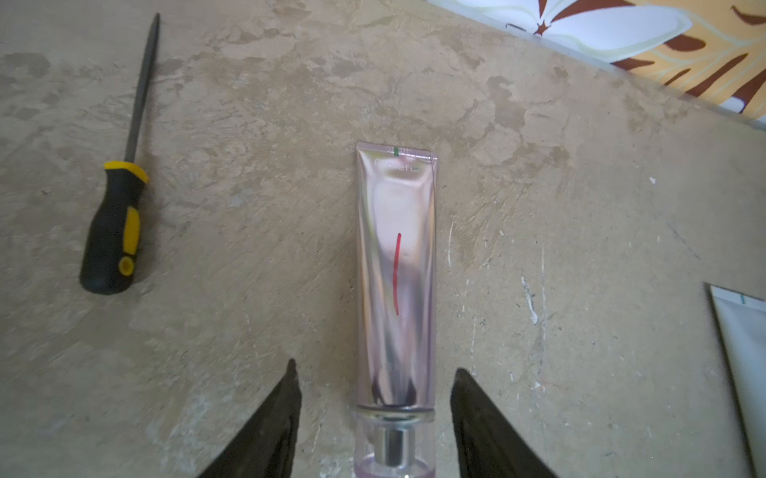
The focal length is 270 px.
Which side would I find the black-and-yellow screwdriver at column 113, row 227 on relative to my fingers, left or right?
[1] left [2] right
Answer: [1] left
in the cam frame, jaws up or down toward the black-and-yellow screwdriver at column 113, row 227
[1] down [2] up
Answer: [2] up
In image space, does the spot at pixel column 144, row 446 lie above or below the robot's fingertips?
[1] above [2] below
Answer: [2] below
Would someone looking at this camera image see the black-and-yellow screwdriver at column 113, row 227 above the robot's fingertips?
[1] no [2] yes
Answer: [2] yes
